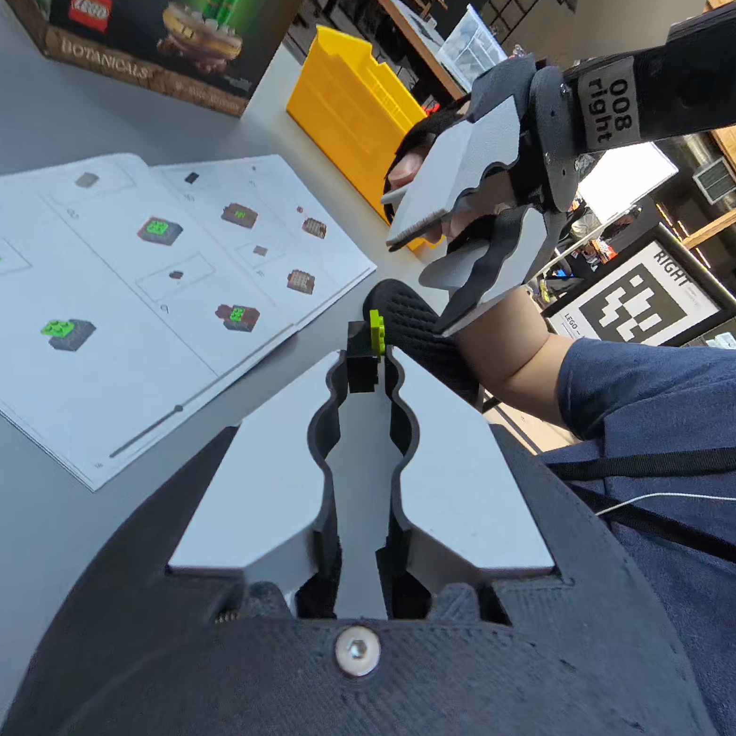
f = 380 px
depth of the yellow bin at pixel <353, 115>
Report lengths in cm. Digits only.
52.1
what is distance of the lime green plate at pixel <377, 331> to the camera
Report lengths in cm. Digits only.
14.3
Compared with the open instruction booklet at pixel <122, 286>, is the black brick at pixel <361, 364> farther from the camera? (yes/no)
no
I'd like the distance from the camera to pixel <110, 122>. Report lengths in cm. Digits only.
31.6
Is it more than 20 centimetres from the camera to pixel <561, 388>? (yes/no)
yes
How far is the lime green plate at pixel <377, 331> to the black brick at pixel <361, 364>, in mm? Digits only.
14
